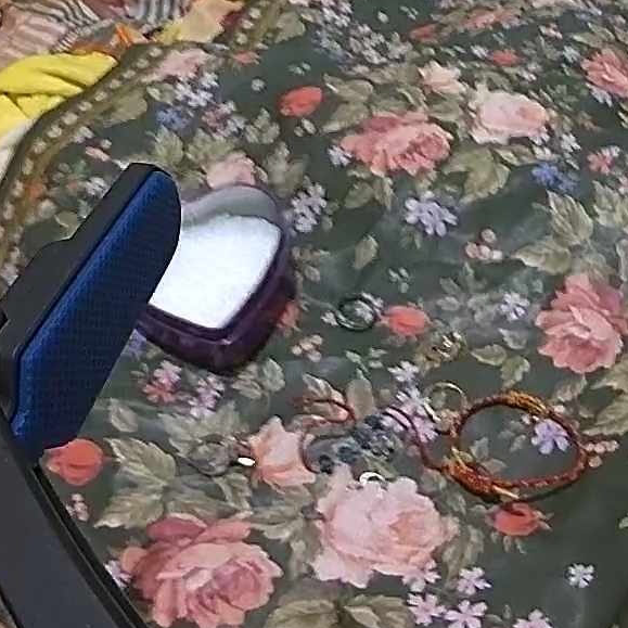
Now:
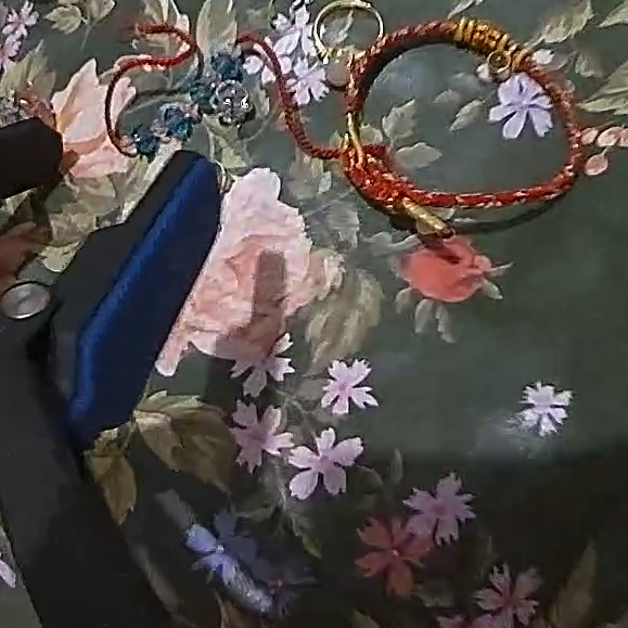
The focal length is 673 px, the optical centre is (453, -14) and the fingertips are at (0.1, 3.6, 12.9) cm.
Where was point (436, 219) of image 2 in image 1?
[509, 496]
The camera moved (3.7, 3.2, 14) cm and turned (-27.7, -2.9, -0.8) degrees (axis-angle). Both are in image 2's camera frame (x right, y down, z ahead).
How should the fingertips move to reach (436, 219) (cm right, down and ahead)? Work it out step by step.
Same point in image 1: (509, 496)
Lens distortion: too large to triangulate
Depth ~ 13.1 cm
Right of the camera ~ -0.4 cm
Down from the camera ~ 4.8 cm
Offset = (right, down, depth) - fingertips = (-0.4, 4.8, 13.1) - (0.1, 3.6, 12.9) = (-0.5, 1.2, 0.2) cm
Between the fingers? maybe
